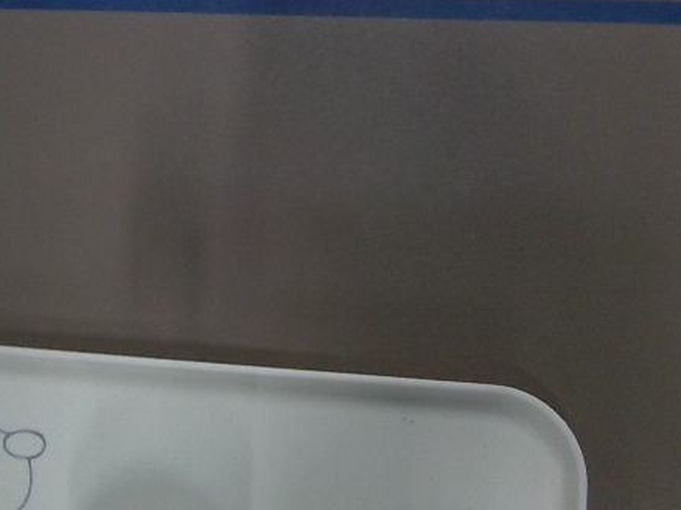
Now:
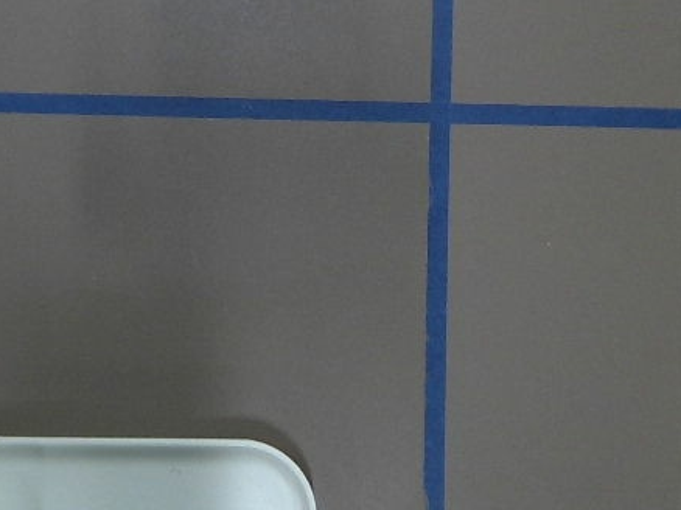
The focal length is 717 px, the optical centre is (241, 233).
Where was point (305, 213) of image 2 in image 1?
[571, 128]
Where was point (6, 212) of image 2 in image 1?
[223, 119]
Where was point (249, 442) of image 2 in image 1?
[503, 388]
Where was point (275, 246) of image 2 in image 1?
[533, 165]
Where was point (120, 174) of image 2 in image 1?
[352, 80]
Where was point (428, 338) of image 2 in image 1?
out of view
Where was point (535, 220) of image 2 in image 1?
out of view
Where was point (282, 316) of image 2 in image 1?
[539, 247]
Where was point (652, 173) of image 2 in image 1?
out of view
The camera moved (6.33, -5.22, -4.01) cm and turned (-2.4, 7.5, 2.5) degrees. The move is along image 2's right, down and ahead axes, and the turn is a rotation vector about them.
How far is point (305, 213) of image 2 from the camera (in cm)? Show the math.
Same point in image 1: (571, 128)
Lens distortion: small
Corrected for the turn = (571, 128) rotated by (2.4, -7.5, -2.5) degrees = (460, 91)
Shift in x = 460 - 305 = 155 px
Pixels from centre = 460 - 241 = 219 px
Depth = (focal length * move right - pixels from centre * move ahead) / shift = (717 * 6.33 - 219 * (-4.01)) / 155 = (4538.61 - (-878.19)) / 155 = 5416.8 / 155 = 34.9 cm
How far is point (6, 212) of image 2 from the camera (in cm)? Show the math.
Same point in image 1: (223, 119)
Lens distortion: small
Corrected for the turn = (223, 119) rotated by (2.4, -7.5, -2.5) degrees = (122, 89)
Shift in y = 89 - 212 = -123 px
Pixels from centre = 89 - 233 = -144 px
Depth = (focal length * move down - pixels from centre * move ahead) / shift = (717 * (-5.22) - (-144) * (-4.01)) / (-123) = (-3742.74 - 577.44) / (-123) = -4320.18 / (-123) = 35.1 cm
